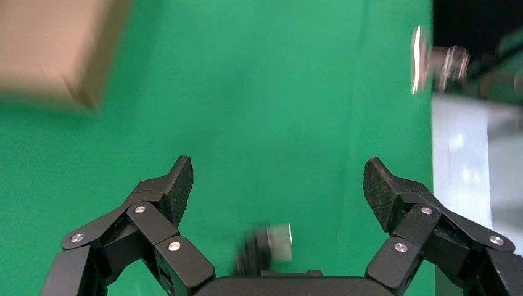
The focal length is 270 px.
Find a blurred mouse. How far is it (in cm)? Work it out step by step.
Location: (266, 248)
Edge pixels: (240, 250), (291, 248)
Span in pixels = sqrt((291 - 240)^2 + (250 - 248)^2) = 51 px
True span ≈ 5.3 cm
Distance from the camera = focal length * true span / span in pixels = 270 * 5.3 / 51 = 28.1 cm
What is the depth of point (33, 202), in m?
0.268
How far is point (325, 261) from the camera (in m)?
0.282
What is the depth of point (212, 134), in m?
0.297
